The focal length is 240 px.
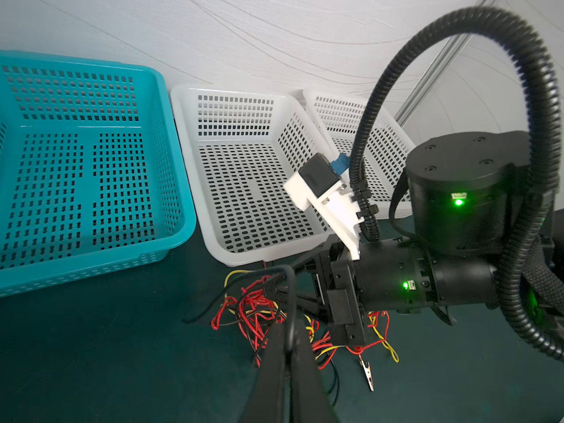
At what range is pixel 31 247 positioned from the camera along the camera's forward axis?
31.0 centimetres

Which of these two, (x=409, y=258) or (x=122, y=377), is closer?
(x=409, y=258)

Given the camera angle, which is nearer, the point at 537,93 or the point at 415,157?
the point at 537,93

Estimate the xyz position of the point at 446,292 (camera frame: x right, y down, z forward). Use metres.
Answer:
(0.116, 0.053, 0.168)

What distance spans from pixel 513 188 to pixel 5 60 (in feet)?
1.988

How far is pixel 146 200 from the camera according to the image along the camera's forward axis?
394mm

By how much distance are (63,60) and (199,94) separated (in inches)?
8.09

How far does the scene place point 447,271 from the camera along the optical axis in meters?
0.167

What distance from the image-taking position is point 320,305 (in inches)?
8.54

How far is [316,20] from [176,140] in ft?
1.255

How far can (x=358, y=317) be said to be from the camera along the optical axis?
0.585 ft

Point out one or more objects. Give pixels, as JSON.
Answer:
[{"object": "thin black cable", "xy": [288, 279]}]

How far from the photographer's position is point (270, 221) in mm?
444

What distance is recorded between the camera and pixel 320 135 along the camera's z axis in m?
0.474

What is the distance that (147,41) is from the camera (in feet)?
1.369

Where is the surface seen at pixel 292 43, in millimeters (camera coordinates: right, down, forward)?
(23, -343, 503)

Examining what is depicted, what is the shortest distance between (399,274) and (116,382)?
0.316 metres

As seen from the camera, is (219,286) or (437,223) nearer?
(437,223)
